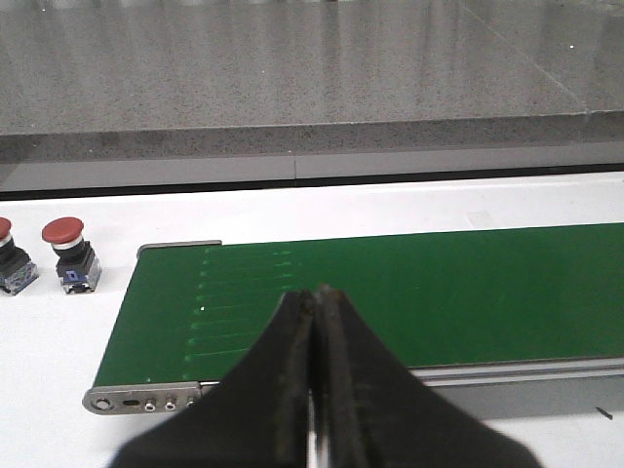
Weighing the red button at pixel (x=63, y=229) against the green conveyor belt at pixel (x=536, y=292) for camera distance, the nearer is the green conveyor belt.
